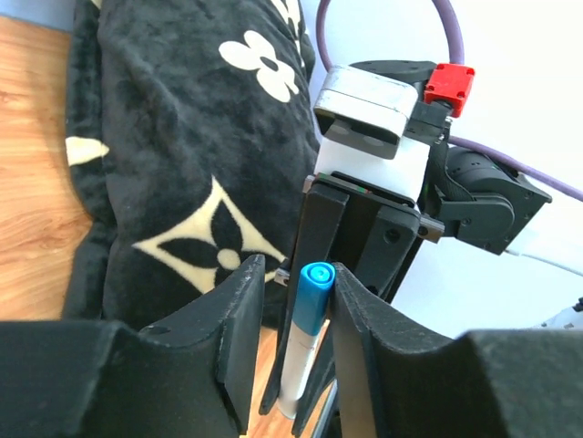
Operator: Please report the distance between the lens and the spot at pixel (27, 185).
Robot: Estimated at 36.9 cm.
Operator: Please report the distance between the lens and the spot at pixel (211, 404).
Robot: Estimated at 6.5 cm.
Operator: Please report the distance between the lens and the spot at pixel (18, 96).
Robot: Estimated at 42.9 cm.
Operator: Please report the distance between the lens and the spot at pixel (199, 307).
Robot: Estimated at 9.2 cm.
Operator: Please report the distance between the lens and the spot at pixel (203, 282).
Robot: Estimated at 33.3 cm.
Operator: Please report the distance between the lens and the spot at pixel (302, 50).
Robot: Estimated at 60.3 cm.
